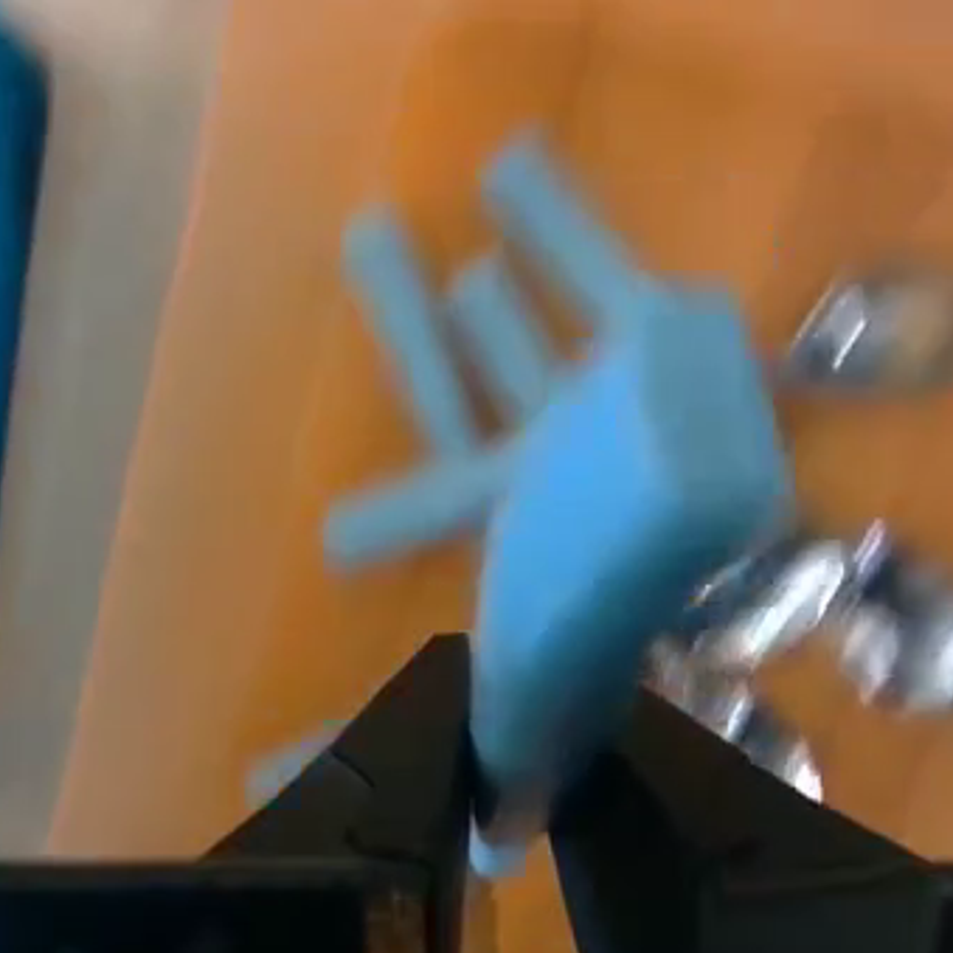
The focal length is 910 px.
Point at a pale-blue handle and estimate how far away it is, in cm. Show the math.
Position in the image: (490, 313)
Edge pixels: (465, 269), (539, 408)
Size in the image = sqrt((539 - 465)^2 + (408 - 269)^2) = 157 px
Real size: about 3.9 cm
Distance from the camera = focal length * real size / size in the image = 910 * 3.9 / 157 = 22.6 cm
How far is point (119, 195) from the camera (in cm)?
24.9
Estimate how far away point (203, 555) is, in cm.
25.1
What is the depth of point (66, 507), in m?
0.262
